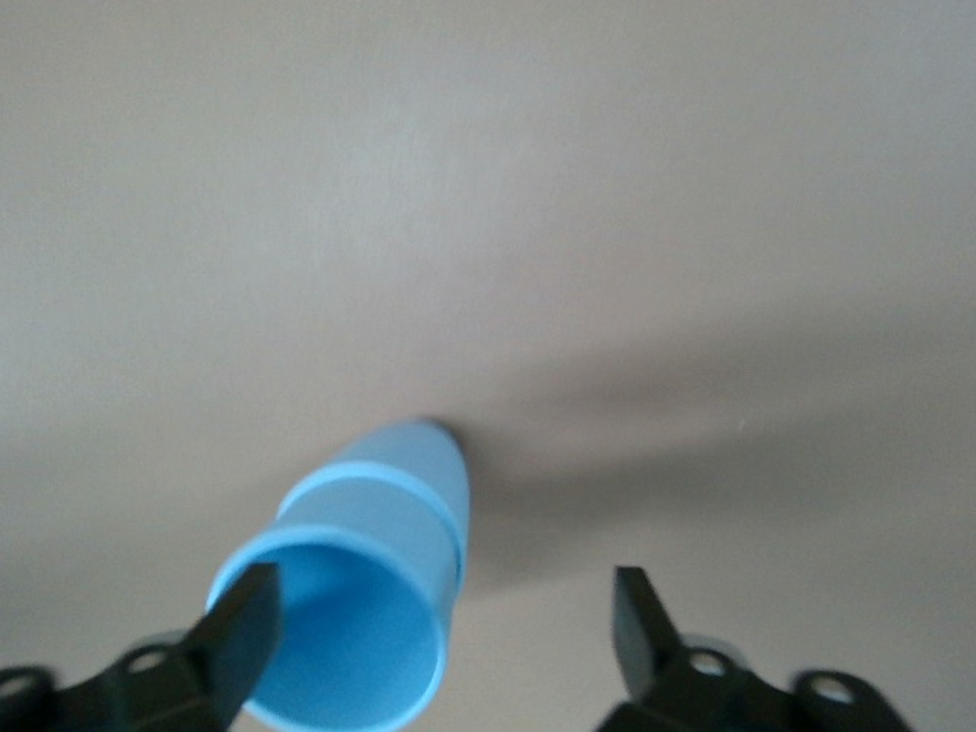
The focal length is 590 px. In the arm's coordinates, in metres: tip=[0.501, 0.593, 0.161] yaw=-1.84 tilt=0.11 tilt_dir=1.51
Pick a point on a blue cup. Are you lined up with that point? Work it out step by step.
Blue cup: pixel (368, 537)
Going straight down, the gripper lands at: (502, 434)
Error right in the picture ≈ -0.026 m
Error up in the picture ≈ 0.009 m, after correcting for the viewing angle (in raw pixels, the point is below the landing spot)
Picture right, in the arm's axes = (cos(yaw), sin(yaw)) = (cos(-1.84), sin(-1.84)) = (-0.266, -0.964)
Picture up, in the arm's axes = (-sin(yaw), cos(yaw)) = (0.964, -0.266)
Move = error right × picture right + error up × picture up = -0.026 × (-0.266, -0.964) + 0.009 × (0.964, -0.266) = (0.016, 0.023) m
Target = tip + move = (0.501, 0.593) + (0.016, 0.023) = (0.517, 0.616) m
Distance to move = √(0.016² + 0.023²) = 0.028 m
Lined up (within 0.02 m)? 0.028 ≥ 0.02, so no
